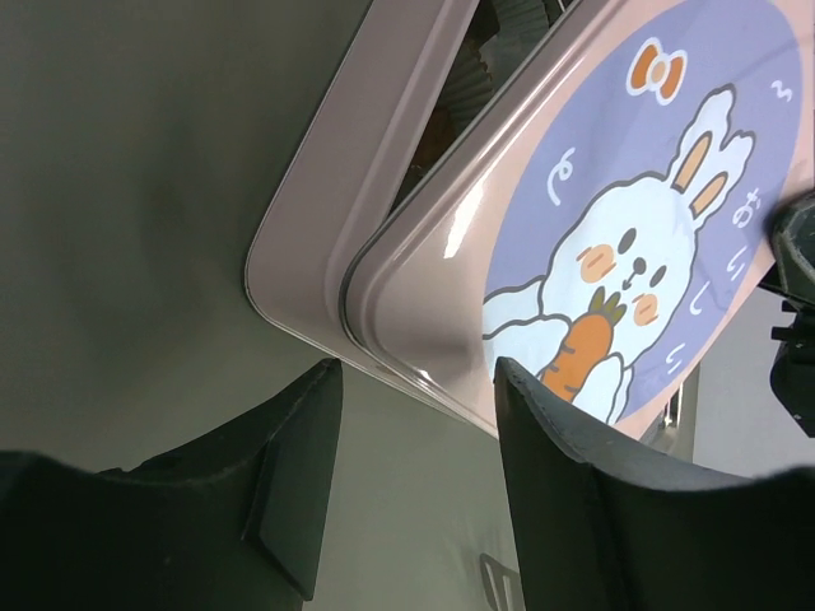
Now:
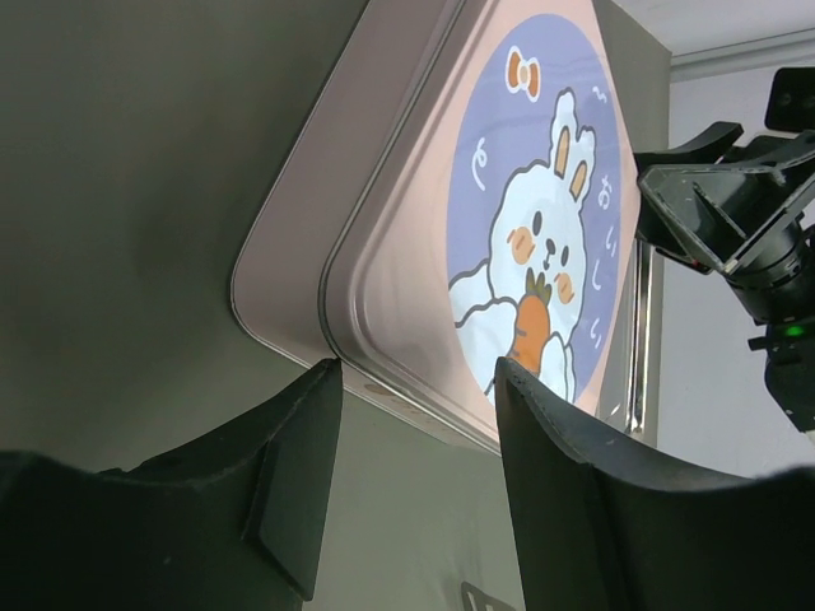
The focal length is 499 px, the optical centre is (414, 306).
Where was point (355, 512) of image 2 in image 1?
[376, 471]
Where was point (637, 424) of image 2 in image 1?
[672, 420]
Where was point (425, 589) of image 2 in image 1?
[443, 556]
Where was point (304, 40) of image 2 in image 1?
[337, 21]
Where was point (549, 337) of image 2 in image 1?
moved
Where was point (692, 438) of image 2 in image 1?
[732, 440]
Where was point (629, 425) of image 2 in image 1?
[663, 421]
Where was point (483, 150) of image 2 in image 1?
moved
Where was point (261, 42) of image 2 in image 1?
[297, 22]
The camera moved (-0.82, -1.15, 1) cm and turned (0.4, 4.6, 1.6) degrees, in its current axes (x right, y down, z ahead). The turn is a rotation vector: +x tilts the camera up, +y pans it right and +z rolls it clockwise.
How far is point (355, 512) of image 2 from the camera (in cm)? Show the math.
Same point in image 1: (376, 471)
Lens distortion: small
With the camera's turn undone = (376, 471) rotated by (-0.4, -4.6, -1.6) degrees = (340, 478)
Shift in y = 478 - 512 = -34 px
Pixels from centre = 478 - 306 = 172 px
Depth = (focal length * move down - pixels from centre * move ahead) / shift = (499 * (-1.15) - 172 * 1) / (-34) = (-573.85 - 172) / (-34) = -745.85 / (-34) = 21.9 cm
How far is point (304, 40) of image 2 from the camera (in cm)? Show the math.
Same point in image 1: (337, 21)
Lens distortion: small
With the camera's turn undone = (337, 21) rotated by (-0.4, -4.6, -1.6) degrees = (288, 24)
Shift in x = 288 - 304 = -16 px
Pixels from centre = 288 - 414 = -126 px
Depth = (focal length * move right - pixels from centre * move ahead) / shift = (499 * (-0.82) - (-126) * 1) / (-16) = (-409.18 - (-126)) / (-16) = -283.18 / (-16) = 17.7 cm
